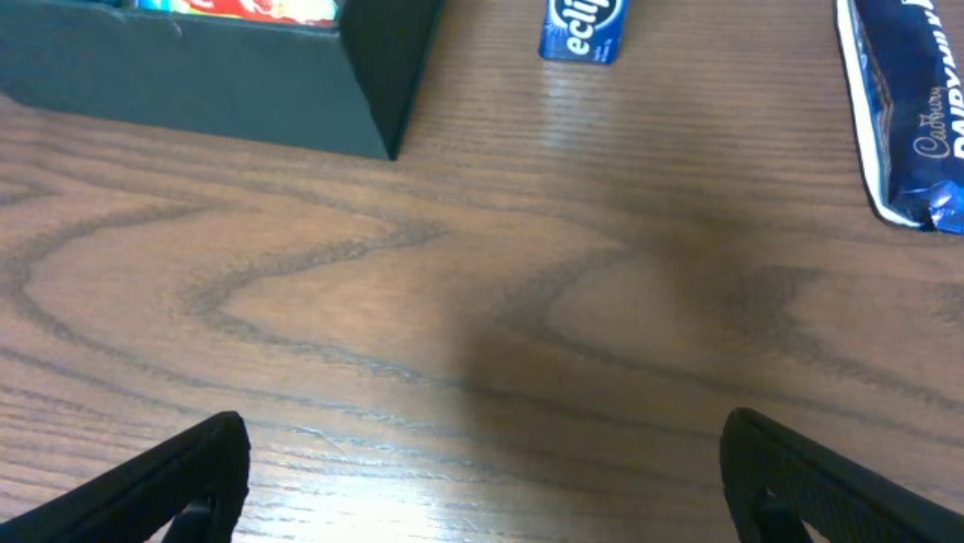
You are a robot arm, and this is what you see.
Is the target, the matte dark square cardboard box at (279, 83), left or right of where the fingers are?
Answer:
left
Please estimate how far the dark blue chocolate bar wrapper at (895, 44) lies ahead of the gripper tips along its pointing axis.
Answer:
17 centimeters
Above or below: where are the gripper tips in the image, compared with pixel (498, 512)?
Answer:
above
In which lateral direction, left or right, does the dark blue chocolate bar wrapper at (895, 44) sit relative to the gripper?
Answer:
right
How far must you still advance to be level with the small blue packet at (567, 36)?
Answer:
18 centimeters
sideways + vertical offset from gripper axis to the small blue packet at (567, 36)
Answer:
right 4 centimeters; up 8 centimeters
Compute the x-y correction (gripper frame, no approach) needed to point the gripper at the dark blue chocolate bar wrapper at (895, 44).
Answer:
right 18 centimeters; up 7 centimeters
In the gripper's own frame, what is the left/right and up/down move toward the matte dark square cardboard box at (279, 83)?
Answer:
left 8 centimeters; up 6 centimeters
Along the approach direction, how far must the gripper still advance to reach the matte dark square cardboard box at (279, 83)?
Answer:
13 centimeters
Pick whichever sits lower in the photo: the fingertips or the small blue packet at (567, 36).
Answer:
the fingertips
